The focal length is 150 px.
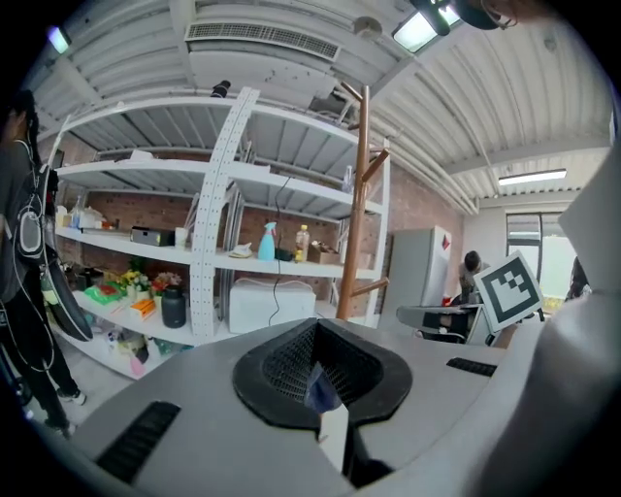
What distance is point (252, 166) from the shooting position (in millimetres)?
620

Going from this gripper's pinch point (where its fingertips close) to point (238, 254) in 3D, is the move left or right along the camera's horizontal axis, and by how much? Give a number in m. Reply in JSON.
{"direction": "left", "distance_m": 0.362}

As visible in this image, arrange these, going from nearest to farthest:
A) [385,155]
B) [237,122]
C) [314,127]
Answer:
1. [385,155]
2. [237,122]
3. [314,127]

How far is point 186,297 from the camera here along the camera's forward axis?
25.22 inches

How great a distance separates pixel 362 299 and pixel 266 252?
1.403 m

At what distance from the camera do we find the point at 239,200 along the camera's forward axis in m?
1.103

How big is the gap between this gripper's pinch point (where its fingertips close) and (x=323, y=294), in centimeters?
145.8

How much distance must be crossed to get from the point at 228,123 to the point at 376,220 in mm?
1706

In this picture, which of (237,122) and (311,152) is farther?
(311,152)

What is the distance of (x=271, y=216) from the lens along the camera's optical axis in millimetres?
1272

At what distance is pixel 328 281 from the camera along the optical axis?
4.926 feet

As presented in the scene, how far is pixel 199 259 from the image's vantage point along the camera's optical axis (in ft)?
1.824

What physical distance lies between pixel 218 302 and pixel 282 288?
0.680m

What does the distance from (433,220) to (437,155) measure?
111.5 centimetres

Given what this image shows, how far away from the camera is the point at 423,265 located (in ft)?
4.265

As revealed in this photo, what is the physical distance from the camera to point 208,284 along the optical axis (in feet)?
1.893

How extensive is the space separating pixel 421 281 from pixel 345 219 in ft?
3.319

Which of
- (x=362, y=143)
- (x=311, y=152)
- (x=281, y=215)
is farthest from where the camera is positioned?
(x=281, y=215)

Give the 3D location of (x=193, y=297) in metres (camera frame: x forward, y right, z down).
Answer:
(0.545, -0.549, 0.224)

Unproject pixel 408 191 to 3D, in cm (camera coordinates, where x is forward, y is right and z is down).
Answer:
(191.8, 144.6, -86.4)

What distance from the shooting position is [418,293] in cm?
130.8

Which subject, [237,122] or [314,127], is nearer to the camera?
[237,122]

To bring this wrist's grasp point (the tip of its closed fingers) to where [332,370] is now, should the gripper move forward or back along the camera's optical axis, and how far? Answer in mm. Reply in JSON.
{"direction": "back", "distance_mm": 25}

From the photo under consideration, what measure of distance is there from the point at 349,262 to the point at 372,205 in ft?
2.117

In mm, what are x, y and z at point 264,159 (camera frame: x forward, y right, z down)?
(1160, -438, -796)

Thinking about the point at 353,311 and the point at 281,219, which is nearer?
the point at 281,219

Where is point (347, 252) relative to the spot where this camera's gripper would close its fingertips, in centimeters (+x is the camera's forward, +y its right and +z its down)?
(23.3, 7.4, -4.3)
